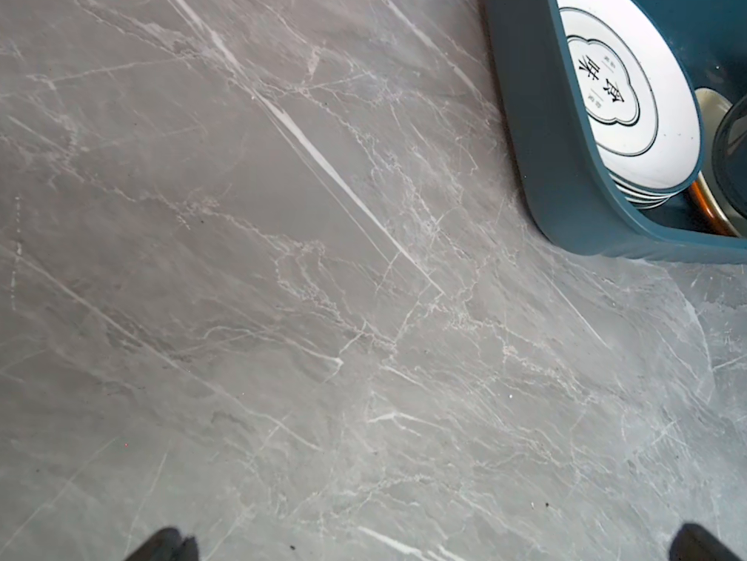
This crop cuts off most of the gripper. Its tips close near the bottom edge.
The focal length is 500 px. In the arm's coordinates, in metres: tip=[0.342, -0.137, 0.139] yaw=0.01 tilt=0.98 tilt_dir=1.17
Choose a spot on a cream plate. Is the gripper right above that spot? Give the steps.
Cream plate: pixel (605, 21)
Going straight down, the gripper lands at: (262, 530)
Gap right in the picture ~ 0.214 m
Gap up in the picture ~ 0.332 m
Picture right, in the arm's axes = (cos(yaw), sin(yaw)) = (cos(0.01), sin(0.01)) = (1.000, 0.010)
Picture up, in the arm's axes = (-sin(yaw), cos(yaw)) = (-0.010, 1.000)
Move = gap right * picture right + gap up * picture up = 0.214 * (1.000, 0.010) + 0.332 * (-0.010, 1.000) = (0.211, 0.334) m
Goal = tip + move = (0.342, -0.137) + (0.211, 0.334) = (0.553, 0.197) m
Distance to move = sqrt(0.211**2 + 0.334**2) = 0.395 m
Lined up (within 0.02 m)? 0.395 >= 0.02, so no
